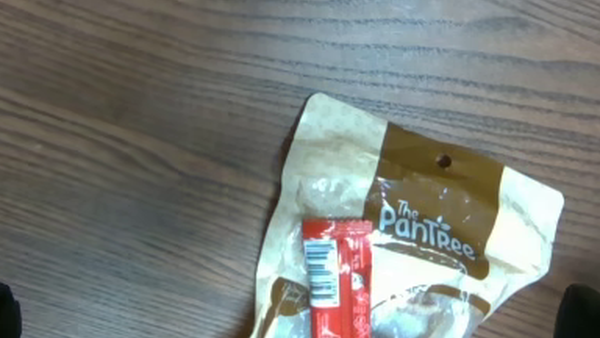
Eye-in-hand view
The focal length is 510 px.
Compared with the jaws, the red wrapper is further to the right in the image.
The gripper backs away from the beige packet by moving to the left.
